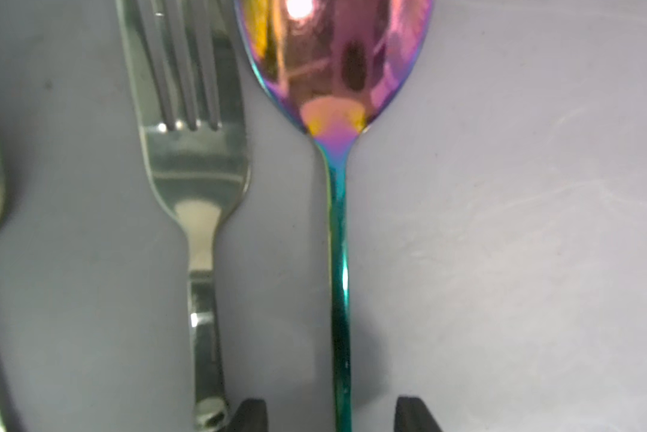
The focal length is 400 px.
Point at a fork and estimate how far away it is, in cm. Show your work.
Location: (193, 132)
Edges: (159, 201), (246, 186)
Span in the image = sqrt((246 - 159)**2 + (201 - 186)**2) = 88 px
Real span ~ 2.0 cm
Distance = focal length * real span / span in the image = 400 * 2.0 / 88 = 9.1 cm
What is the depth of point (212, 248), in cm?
9.6
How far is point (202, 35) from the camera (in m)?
0.086
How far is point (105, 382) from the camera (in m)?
0.101
